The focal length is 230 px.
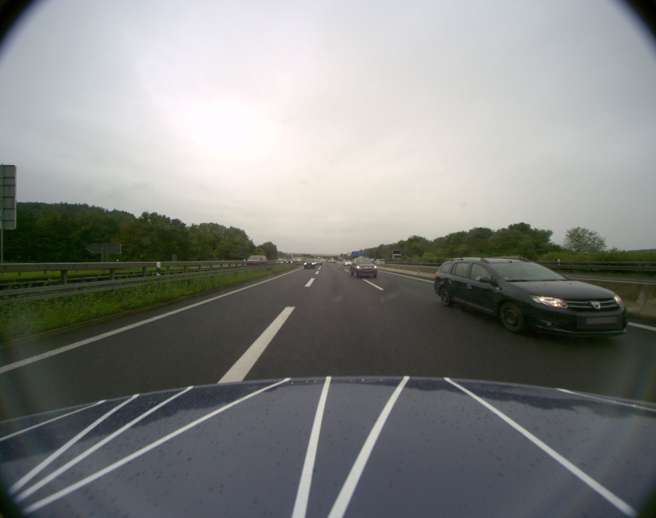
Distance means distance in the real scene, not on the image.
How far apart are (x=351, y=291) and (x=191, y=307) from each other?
7.01 m

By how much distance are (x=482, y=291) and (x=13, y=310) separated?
10.6 metres

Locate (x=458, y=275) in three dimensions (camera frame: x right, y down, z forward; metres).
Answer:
(3.87, 0.40, 6.88)

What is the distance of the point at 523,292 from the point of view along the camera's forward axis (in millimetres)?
5285

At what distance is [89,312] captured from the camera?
6431 mm

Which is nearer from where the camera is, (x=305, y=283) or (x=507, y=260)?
(x=305, y=283)

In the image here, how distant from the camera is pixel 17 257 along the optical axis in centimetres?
7404

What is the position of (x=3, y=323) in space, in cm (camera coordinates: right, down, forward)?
(-668, 126, 472)

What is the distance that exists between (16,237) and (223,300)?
11384cm

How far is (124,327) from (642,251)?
1239 inches

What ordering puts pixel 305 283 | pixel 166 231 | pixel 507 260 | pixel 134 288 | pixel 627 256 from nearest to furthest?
pixel 134 288
pixel 305 283
pixel 627 256
pixel 507 260
pixel 166 231

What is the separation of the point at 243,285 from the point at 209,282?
12.7 feet

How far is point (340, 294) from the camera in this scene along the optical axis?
35.3 ft

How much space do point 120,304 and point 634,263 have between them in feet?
104

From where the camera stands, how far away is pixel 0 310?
4791 millimetres

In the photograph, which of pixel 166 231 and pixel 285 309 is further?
pixel 166 231

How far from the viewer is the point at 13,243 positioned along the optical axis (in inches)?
2854

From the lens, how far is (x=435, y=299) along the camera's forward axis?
8.09 meters

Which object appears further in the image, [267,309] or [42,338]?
[267,309]

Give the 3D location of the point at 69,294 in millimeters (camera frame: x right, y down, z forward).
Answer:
(-6929, 888, 6146)

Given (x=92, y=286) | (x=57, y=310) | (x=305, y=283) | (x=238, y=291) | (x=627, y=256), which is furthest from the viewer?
(x=627, y=256)

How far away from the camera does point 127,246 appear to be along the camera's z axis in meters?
36.2

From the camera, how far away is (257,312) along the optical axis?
24.7 ft
